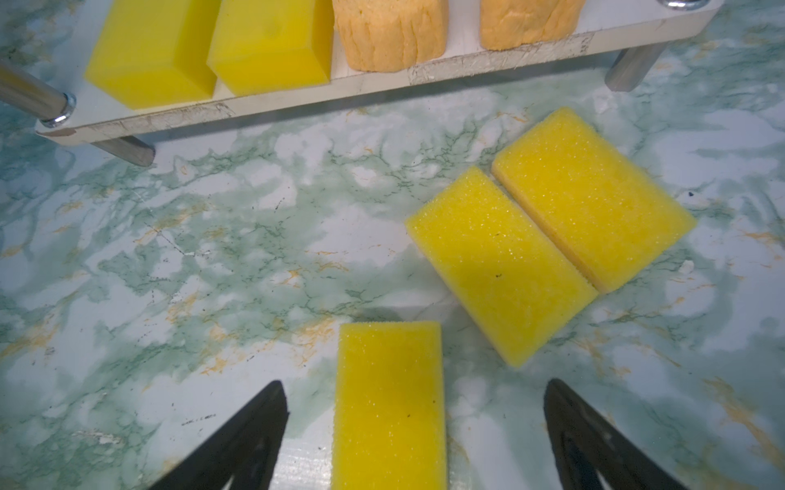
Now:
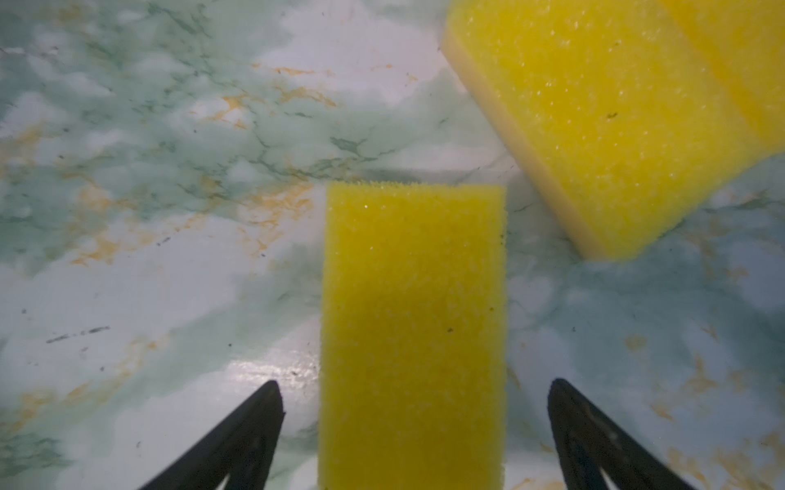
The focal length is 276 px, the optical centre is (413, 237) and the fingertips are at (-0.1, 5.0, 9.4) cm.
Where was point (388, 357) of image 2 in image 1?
[372, 434]
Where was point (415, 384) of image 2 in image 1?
[388, 453]
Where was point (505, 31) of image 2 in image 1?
[434, 231]
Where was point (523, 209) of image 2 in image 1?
[463, 329]
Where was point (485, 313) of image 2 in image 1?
[430, 404]
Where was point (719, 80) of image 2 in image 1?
[561, 252]
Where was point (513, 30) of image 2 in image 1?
[439, 231]
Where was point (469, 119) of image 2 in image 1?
[426, 273]
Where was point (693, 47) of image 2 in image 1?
[544, 234]
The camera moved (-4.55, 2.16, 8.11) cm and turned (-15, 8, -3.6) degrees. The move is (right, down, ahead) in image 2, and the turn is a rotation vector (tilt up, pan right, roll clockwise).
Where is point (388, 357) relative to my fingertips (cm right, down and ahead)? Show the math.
Same point in image 1: (372, 434)
Lens distortion: small
Without the rotation = (372, 434) rotated by (15, -8, 3.6) degrees = (331, 341)
Parallax in x = 331 - 388 = -57 px
Pixels from centre = 331 - 413 = -82 px
Depth = (focal length * move right - pixels from centre * move ahead) / parallax = (276 * (-4.55) - (-82) * 8.11) / (-57) = (-1255.8 - (-665.02)) / (-57) = -590.78 / (-57) = 10.4 cm
Right of the camera: about -1.0 cm
Down from the camera: about 4.3 cm
From the fingertips = (right, down, depth) - fingertips = (-1.0, 4.3, 10.4) - (-0.1, 5.0, 9.4) = (-0.9, -0.7, 1.0) cm
Would the fingertips close on that exact spot? maybe
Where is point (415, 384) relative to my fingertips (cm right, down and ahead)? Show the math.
Same point in image 1: (388, 453)
Lens distortion: small
Without the rotation = (388, 453) rotated by (15, -8, 3.6) degrees = (345, 355)
Parallax in x = 345 - 415 = -70 px
Pixels from centre = 345 - 413 = -68 px
Depth = (focal length * move right - pixels from centre * move ahead) / parallax = (276 * (-4.55) - (-68) * 8.11) / (-70) = (-1255.8 - (-551.48)) / (-70) = -704.32 / (-70) = 10.1 cm
Right of the camera: about 0.1 cm
Down from the camera: about 5.1 cm
From the fingertips = (right, down, depth) - fingertips = (0.1, 5.1, 10.1) - (-0.1, 5.0, 9.4) = (0.2, 0.1, 0.7) cm
Would the fingertips close on that exact spot? maybe
